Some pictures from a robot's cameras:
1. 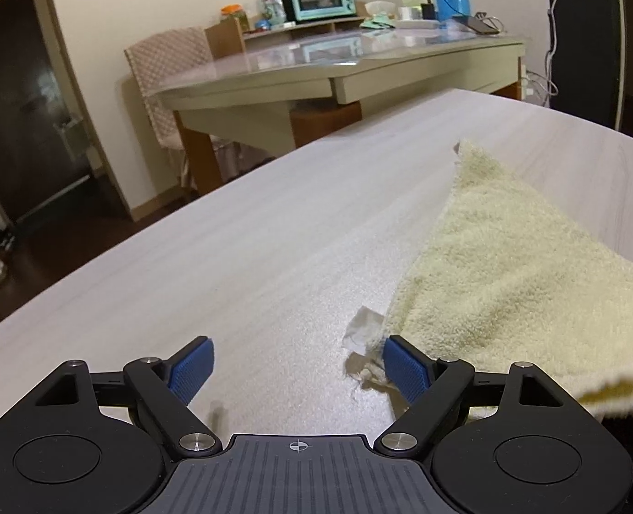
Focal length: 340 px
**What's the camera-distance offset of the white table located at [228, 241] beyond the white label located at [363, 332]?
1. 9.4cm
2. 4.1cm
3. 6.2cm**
1. 9.4cm

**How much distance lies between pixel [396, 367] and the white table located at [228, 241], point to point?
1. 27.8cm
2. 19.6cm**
2. 19.6cm

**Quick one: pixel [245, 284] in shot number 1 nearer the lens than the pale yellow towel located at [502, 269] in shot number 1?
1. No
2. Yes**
1. No

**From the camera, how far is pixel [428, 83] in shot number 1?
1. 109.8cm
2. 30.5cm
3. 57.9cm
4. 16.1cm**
3. 57.9cm

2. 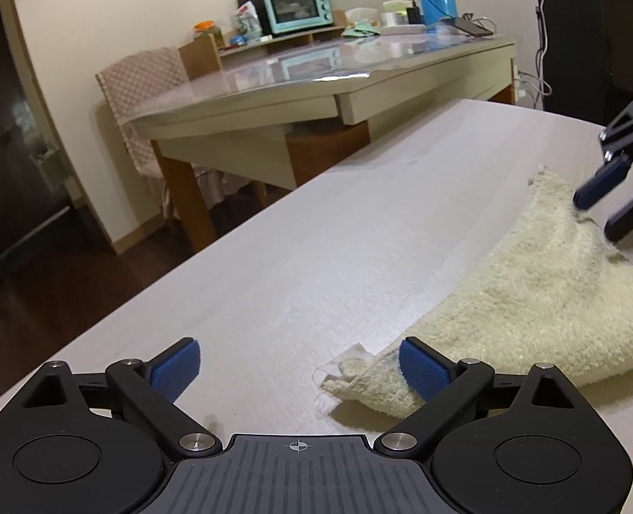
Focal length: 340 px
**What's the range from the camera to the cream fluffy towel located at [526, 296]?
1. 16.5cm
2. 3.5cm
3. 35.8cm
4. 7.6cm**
1. 16.5cm

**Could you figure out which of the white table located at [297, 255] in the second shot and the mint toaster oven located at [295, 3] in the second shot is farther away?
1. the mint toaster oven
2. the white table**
1. the mint toaster oven

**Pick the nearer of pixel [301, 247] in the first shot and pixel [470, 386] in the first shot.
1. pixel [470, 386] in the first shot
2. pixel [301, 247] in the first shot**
1. pixel [470, 386] in the first shot

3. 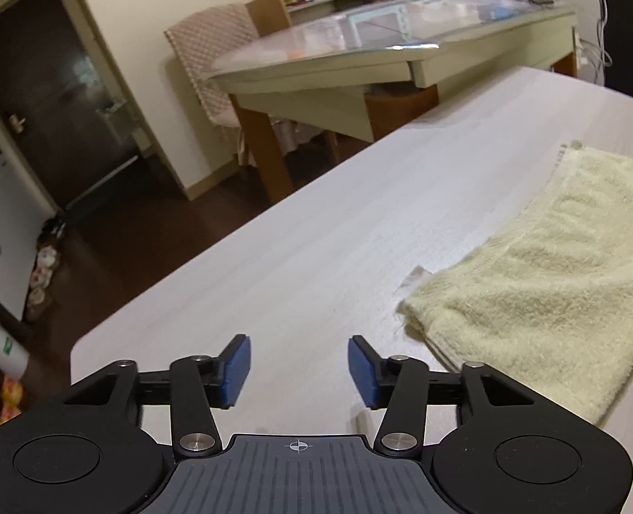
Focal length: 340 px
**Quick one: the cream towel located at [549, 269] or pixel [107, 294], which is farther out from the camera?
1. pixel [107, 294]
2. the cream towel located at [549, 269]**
1. pixel [107, 294]

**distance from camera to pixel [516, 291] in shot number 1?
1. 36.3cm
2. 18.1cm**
2. 18.1cm

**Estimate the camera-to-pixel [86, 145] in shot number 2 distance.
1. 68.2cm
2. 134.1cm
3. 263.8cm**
2. 134.1cm

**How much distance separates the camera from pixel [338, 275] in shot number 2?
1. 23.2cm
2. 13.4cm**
1. 23.2cm

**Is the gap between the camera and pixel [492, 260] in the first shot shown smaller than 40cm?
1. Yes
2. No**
1. Yes

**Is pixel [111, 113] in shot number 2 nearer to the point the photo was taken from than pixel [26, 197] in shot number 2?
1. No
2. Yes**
2. Yes

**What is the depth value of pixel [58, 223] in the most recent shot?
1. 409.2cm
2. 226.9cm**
2. 226.9cm

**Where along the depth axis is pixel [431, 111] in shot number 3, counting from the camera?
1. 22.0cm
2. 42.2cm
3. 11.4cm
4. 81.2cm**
2. 42.2cm

